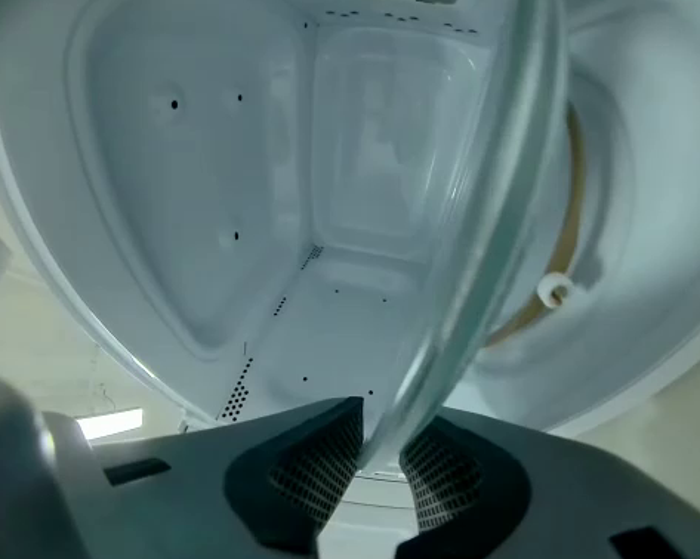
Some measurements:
What is the depth value of the point at column 310, row 135? 9.8 in.
distance from camera to the point at column 323, row 425? 2.9 in.
Give an estimate of the distance between the point at column 395, row 269 and the point at column 310, row 135. 8.1 in.
